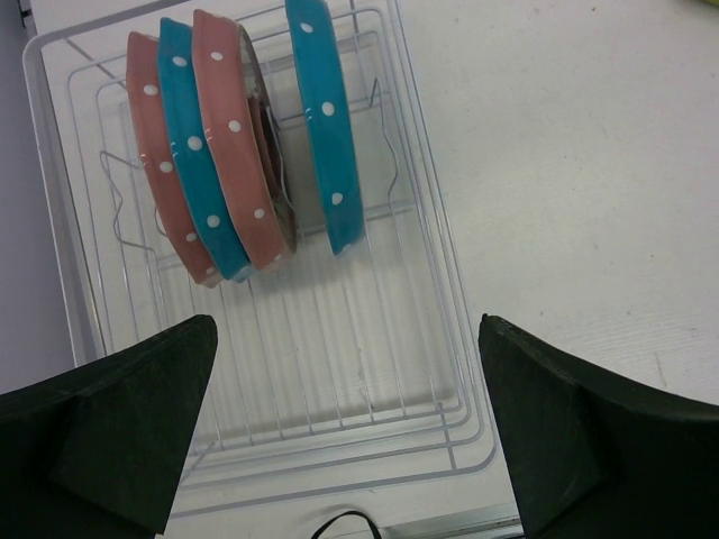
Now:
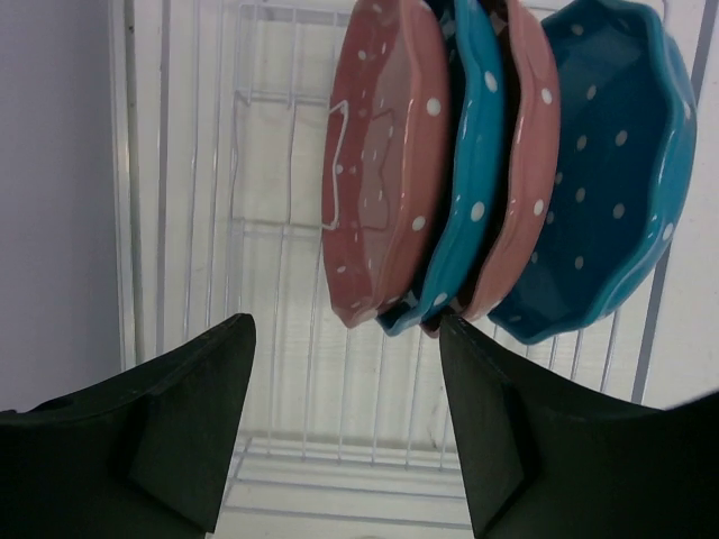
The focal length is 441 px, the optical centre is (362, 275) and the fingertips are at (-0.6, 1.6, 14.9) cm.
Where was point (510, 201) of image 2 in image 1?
[205, 130]
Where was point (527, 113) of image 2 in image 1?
[197, 65]
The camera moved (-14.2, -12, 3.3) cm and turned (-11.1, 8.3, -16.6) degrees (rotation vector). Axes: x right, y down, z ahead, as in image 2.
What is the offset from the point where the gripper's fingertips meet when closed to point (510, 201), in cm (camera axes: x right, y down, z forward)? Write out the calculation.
In image 1: (205, 130)
Lens distortion: small
Without the rotation = (205, 130) rotated by (11.1, -8.3, 16.6) degrees = (180, -42)
Shift in x = 180 - 510 = -330 px
Pixels from centre = 180 - 362 = -182 px
Depth = (focal length * move right - pixels from centre * move ahead) / shift = (441 * (-14.2) - (-182) * 3.3) / (-330) = (-6262.2 - (-600.6)) / (-330) = -5661.6 / (-330) = 17.2 cm
Right of the camera = (x - centre x) * depth / focal length = (510 - 362) * 17.2 / 441 = 5.8 cm
Down from the camera = (y - centre y) * depth / focal length = (201 - 275) * 17.2 / 441 = -2.9 cm
From the fingertips = (right, down, depth) - fingertips = (5.8, -2.9, 17.2) - (-0.6, 1.6, 14.9) = (6.4, -4.5, 2.3) cm
Between the fingers? no
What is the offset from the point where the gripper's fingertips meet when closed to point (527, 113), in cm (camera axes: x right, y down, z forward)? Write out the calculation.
In image 1: (197, 65)
Lens distortion: small
Without the rotation = (197, 65) rotated by (11.1, -8.3, 16.6) degrees = (188, -129)
Shift in x = 188 - 527 = -339 px
Pixels from centre = 188 - 362 = -174 px
Depth = (focal length * move right - pixels from centre * move ahead) / shift = (441 * (-14.2) - (-174) * 3.3) / (-339) = (-6262.2 - (-574.2)) / (-339) = -5688 / (-339) = 16.8 cm
Right of the camera = (x - centre x) * depth / focal length = (527 - 362) * 16.8 / 441 = 6.3 cm
Down from the camera = (y - centre y) * depth / focal length = (113 - 275) * 16.8 / 441 = -6.2 cm
From the fingertips = (right, down, depth) - fingertips = (6.3, -6.2, 16.8) - (-0.6, 1.6, 14.9) = (6.9, -7.8, 1.9) cm
Between the fingers? no
